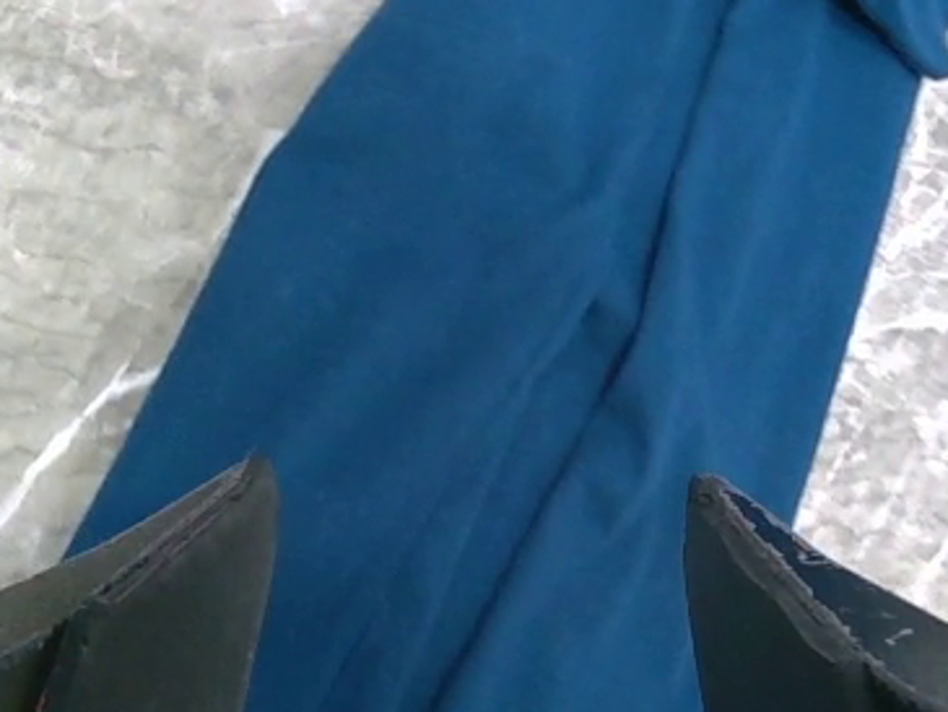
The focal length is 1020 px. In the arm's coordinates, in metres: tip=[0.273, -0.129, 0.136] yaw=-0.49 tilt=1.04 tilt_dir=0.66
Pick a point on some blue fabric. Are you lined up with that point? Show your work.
Blue fabric: pixel (541, 268)
Going straight down, the gripper lands at: (216, 453)
Offset right in the image ≈ 0.093 m
Offset up in the image ≈ 0.052 m
Image right, in the arm's axes = (cos(yaw), sin(yaw)) = (cos(-0.49), sin(-0.49)) = (0.882, -0.471)
Image up, in the arm's axes = (-sin(yaw), cos(yaw)) = (0.471, 0.882)
Move = offset right * image right + offset up * image up = 0.093 * (0.882, -0.471) + 0.052 * (0.471, 0.882) = (0.107, 0.002) m
Target = tip + move = (0.273, -0.129) + (0.107, 0.002) = (0.380, -0.127) m
Distance to move = sqrt(0.107^2 + 0.002^2) = 0.107 m
Lined up (within 0.02 m)? 0.107 >= 0.02, so no
